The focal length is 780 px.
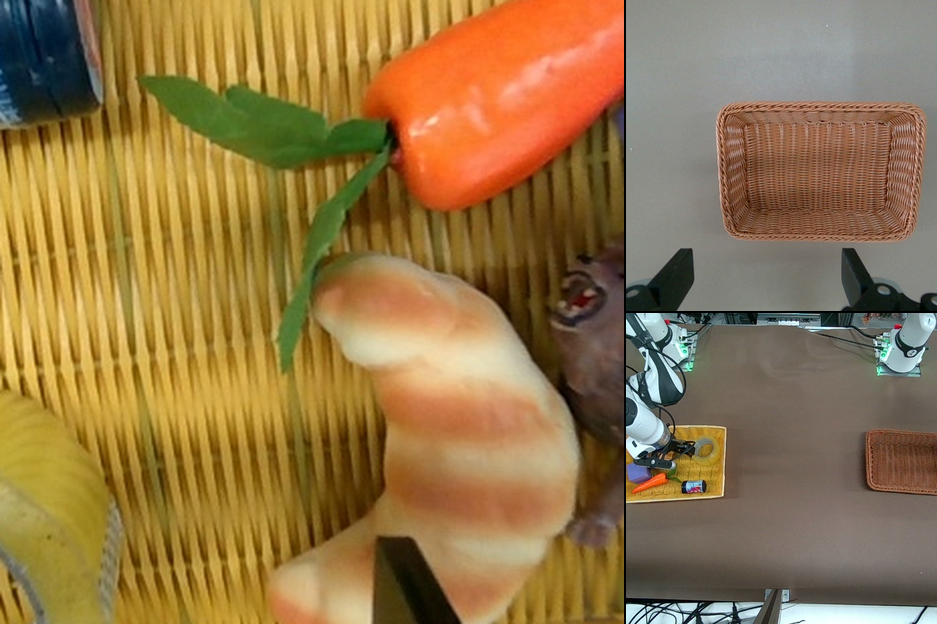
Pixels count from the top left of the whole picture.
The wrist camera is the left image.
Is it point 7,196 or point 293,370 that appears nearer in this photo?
point 7,196

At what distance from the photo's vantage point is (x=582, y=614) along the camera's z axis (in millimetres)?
256

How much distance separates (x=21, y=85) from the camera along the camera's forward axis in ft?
0.54

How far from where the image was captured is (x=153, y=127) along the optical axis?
0.678 ft

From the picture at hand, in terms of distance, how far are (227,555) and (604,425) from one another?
4.49 inches

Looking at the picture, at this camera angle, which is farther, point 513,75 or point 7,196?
point 7,196

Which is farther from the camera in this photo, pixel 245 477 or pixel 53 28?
pixel 245 477

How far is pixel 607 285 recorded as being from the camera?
8.10 inches

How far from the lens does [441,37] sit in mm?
189

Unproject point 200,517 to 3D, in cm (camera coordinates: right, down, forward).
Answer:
(-3.4, 6.3, 23.9)

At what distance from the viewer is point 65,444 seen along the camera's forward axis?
21.7cm

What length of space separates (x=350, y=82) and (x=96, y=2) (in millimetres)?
71

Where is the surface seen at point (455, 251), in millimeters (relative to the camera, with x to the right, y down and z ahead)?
(40, -17, 227)

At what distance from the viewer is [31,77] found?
6.39 inches

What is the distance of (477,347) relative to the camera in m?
0.20

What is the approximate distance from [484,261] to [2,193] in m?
0.14

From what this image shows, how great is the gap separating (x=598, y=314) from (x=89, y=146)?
14.0cm
